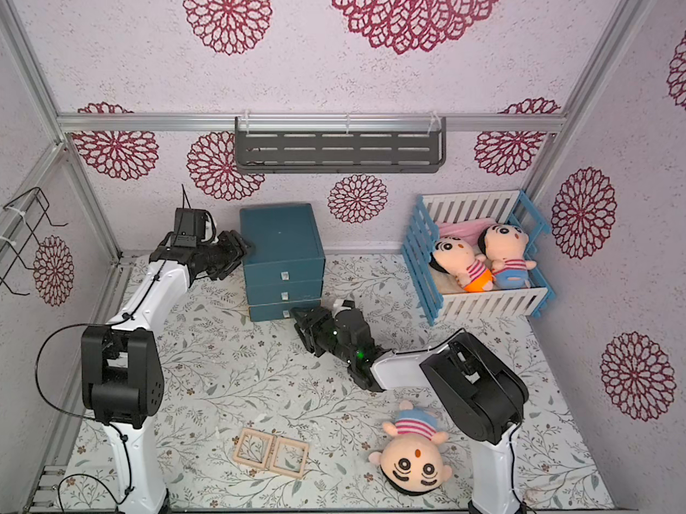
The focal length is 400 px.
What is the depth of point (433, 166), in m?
0.95
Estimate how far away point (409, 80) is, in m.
0.90
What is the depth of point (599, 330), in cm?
89.8
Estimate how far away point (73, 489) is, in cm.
81.8
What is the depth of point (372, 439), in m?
0.88
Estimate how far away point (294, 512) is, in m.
0.79
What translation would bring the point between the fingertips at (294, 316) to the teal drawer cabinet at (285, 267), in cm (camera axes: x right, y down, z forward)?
-2.1, -11.5, -2.8
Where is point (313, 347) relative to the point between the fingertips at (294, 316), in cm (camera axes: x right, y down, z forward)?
4.0, 6.6, -6.5
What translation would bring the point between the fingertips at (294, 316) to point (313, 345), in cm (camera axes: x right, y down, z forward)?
4.1, 5.9, -7.3
